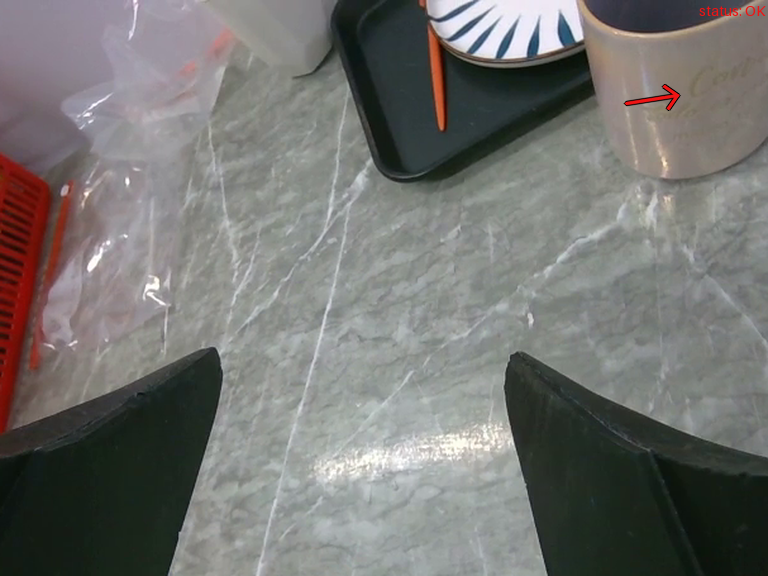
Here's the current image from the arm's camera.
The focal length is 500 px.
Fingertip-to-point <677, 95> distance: 18.9 centimeters.
